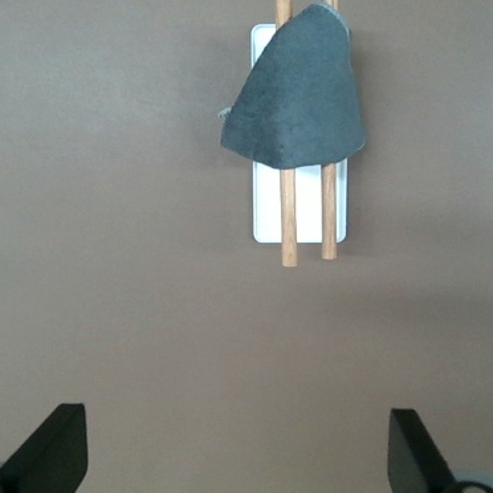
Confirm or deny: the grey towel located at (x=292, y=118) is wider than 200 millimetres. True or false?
False
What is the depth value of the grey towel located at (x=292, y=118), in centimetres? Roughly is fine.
About 45 centimetres
